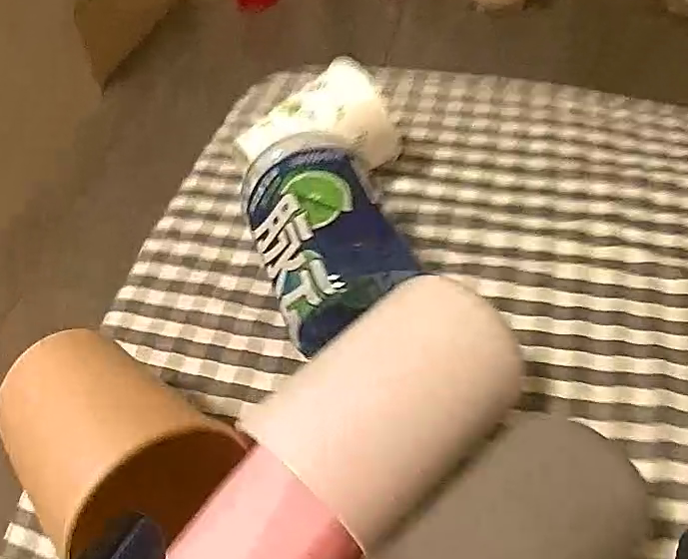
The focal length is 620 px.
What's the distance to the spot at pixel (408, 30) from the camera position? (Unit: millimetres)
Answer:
About 1579 millimetres from the camera.
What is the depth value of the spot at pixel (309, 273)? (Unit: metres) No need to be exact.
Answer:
The depth is 0.26 metres.
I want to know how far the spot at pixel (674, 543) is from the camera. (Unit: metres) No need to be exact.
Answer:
Estimated at 0.21 metres.
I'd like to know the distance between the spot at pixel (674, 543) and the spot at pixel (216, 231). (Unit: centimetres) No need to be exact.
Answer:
Close to 30 centimetres.
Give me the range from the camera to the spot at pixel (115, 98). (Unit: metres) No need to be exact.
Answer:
It's about 1.53 metres away.
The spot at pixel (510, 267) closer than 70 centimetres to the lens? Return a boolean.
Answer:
true
